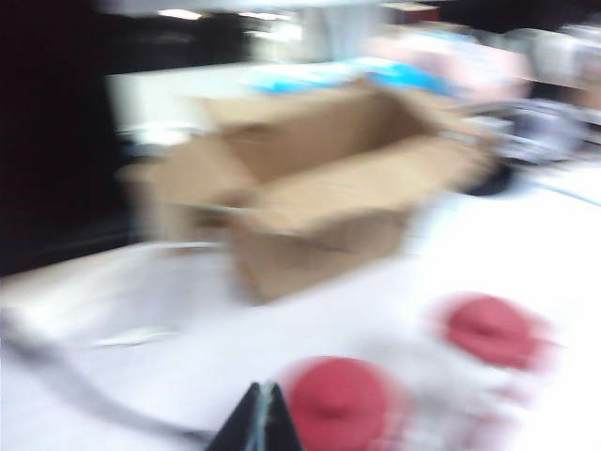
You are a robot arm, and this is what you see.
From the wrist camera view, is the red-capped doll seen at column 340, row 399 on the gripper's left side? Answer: No
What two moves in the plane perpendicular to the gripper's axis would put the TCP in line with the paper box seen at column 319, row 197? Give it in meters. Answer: Right 0.015 m and down 0.046 m
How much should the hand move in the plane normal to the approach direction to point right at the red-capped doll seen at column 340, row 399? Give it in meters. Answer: Right 0.024 m and down 0.091 m
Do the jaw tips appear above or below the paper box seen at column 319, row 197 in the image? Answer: Below
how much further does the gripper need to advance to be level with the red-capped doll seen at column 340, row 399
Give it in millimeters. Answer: 73 mm
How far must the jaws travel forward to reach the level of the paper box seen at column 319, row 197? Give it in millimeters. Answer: 203 mm
